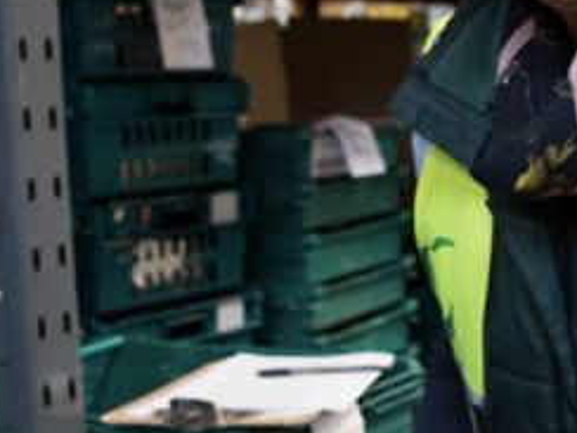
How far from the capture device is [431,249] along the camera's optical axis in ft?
4.83

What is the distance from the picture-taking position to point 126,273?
2.92 m

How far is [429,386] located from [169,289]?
5.05 feet

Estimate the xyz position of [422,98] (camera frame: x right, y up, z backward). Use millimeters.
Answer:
(148, 131, -1466)

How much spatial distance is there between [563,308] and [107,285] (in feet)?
5.66

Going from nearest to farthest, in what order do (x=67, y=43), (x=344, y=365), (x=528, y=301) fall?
1. (x=528, y=301)
2. (x=344, y=365)
3. (x=67, y=43)

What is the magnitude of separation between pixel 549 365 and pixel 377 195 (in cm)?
222

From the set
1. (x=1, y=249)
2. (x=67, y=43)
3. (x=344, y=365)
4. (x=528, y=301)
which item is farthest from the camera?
(x=67, y=43)

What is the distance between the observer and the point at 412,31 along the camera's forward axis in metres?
4.49

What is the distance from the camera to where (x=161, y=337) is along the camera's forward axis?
9.80ft

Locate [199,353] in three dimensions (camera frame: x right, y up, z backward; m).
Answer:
(-0.16, -0.25, -2.53)

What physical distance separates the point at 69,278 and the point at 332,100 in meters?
2.48

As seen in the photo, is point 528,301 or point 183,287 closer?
point 528,301

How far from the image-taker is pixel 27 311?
192 centimetres

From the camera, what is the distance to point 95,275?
2891mm

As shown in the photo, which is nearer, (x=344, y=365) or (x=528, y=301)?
(x=528, y=301)

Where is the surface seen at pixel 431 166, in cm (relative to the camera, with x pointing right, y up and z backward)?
(16, 6, -149)

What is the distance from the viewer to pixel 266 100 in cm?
418

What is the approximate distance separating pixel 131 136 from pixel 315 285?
65 centimetres

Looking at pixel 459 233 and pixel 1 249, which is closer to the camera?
pixel 459 233

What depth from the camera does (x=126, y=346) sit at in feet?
8.64

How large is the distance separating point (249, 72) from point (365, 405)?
1.99 m

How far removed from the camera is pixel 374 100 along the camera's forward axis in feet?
14.2
